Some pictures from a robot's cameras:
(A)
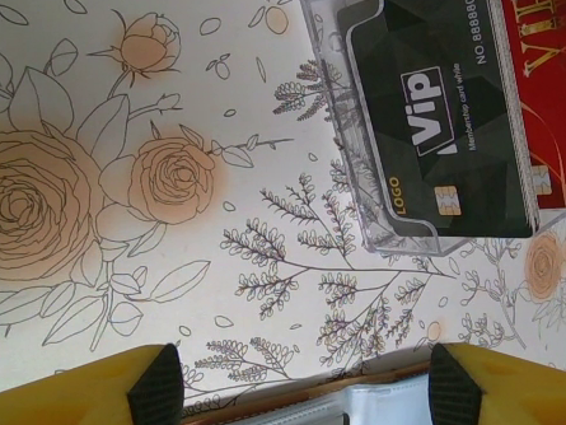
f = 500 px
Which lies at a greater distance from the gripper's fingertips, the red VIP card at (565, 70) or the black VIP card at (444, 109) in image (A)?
The red VIP card
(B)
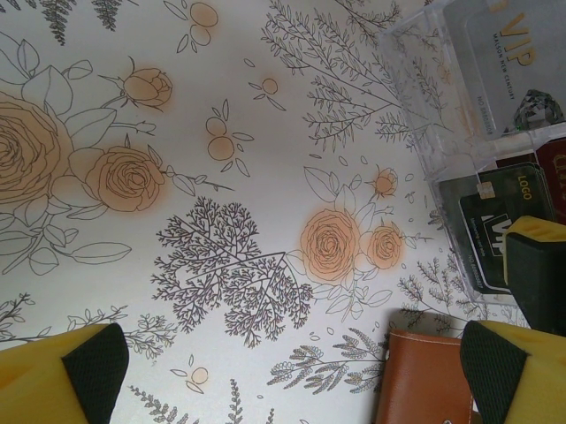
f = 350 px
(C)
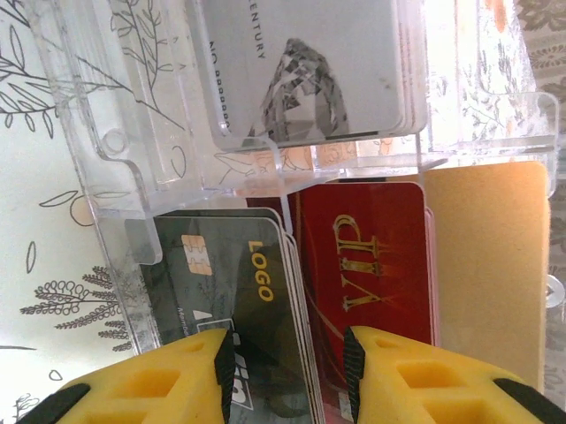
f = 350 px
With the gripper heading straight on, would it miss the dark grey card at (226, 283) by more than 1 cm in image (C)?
Yes
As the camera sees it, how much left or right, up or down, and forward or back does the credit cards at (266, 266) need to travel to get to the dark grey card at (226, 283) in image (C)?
1.1 cm to the left / 0.6 cm down / 0.8 cm forward
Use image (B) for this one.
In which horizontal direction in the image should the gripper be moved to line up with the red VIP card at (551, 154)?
Right
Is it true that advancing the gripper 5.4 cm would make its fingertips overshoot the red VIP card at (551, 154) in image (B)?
No
